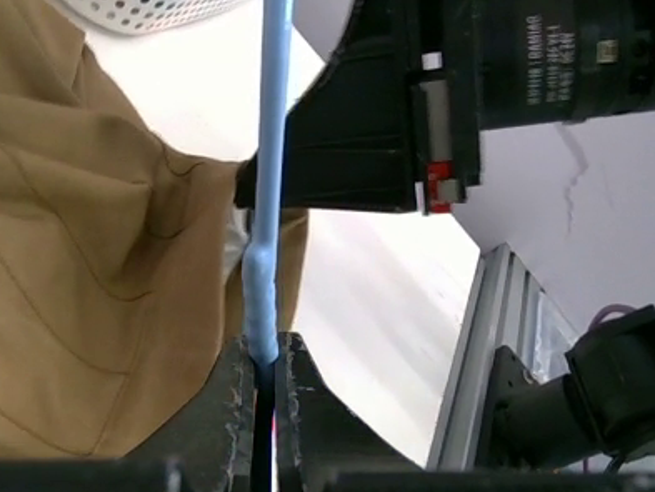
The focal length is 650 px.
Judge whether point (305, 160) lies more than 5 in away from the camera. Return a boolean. true
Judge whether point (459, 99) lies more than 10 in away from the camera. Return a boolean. false
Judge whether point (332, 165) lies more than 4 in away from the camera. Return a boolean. true
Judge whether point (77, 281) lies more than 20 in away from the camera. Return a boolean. false
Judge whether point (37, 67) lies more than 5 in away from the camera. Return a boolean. true
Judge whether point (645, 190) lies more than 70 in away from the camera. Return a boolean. false
